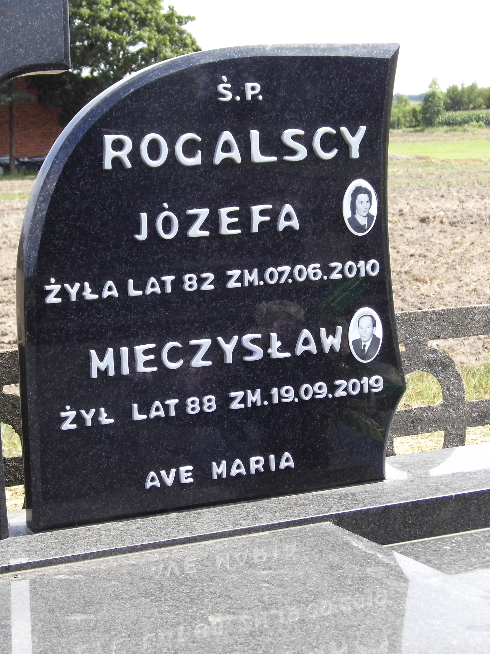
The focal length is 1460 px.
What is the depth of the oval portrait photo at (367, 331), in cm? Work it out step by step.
Opposite edges: (365, 307), (365, 362)
True size ≈ 10.8 cm
Size in pixels = 362 − 307 = 55 px
Depth = focal length × true size ÷ size in pixels = 1460 × 10.8 ÷ 55 = 286.7 cm
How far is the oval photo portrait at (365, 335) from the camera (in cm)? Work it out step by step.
Opposite edges: (366, 307), (363, 362)
True size ≈ 10.7 cm
Size in pixels = √((366 − 363)² + (362 − 307)²) = 55 px
Depth = focal length × true size ÷ size in pixels = 1460 × 10.7 ÷ 55 = 284.0 cm
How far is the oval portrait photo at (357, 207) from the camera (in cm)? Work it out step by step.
Opposite edges: (359, 179), (359, 235)
True size ≈ 10.8 cm
Size in pixels = 235 − 179 = 56 px
Depth = focal length × true size ÷ size in pixels = 1460 × 10.8 ÷ 56 = 281.6 cm
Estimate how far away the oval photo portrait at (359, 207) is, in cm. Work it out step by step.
Opposite edges: (359, 179), (359, 235)
True size ≈ 10.8 cm
Size in pixels = 235 − 179 = 56 px
Depth = focal length × true size ÷ size in pixels = 1460 × 10.8 ÷ 56 = 281.6 cm
